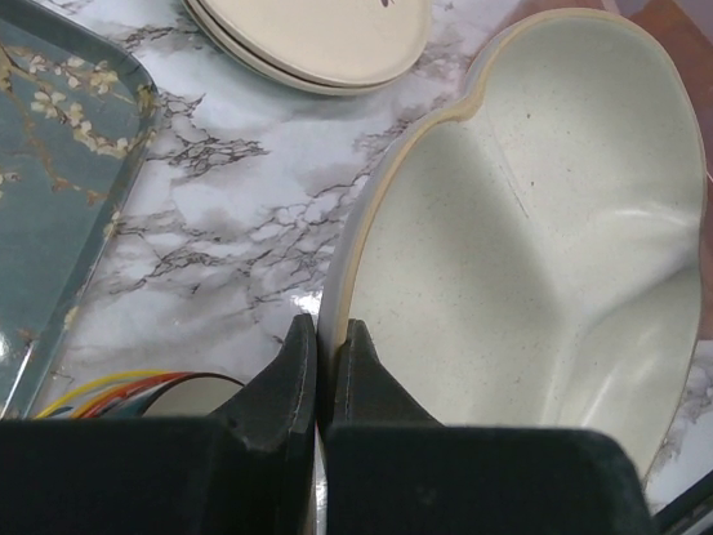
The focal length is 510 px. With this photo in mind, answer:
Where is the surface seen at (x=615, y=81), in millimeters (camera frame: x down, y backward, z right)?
(-70, -190, 98)

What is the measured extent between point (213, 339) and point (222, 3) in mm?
214

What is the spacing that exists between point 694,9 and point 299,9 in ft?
1.50

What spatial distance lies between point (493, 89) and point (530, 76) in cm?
2.2

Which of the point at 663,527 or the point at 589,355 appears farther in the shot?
the point at 663,527

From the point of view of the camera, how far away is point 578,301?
0.628 feet

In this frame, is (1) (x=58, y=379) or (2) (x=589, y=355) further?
(1) (x=58, y=379)

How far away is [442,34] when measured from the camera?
48.8cm

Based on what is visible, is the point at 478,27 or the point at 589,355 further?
the point at 478,27

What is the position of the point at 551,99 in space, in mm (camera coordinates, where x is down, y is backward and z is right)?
(-61, -183, 71)

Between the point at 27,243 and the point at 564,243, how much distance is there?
0.892 ft

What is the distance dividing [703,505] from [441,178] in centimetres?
54.2

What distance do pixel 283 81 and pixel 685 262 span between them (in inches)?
10.52

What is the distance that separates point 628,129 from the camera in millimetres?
206

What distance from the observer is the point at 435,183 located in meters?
0.15

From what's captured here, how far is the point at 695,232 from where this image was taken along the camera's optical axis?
0.23 m

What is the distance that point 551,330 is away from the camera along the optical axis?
18.7 centimetres

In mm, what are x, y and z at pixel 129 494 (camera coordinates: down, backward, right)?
(14, -31, -14)

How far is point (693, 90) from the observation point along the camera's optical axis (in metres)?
0.59

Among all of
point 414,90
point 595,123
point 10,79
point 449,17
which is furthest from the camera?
point 449,17

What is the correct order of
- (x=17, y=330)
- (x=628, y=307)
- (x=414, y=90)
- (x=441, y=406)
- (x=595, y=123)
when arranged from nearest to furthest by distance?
(x=441, y=406) → (x=595, y=123) → (x=628, y=307) → (x=17, y=330) → (x=414, y=90)

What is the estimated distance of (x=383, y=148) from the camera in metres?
0.42

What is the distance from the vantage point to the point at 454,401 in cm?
17.6
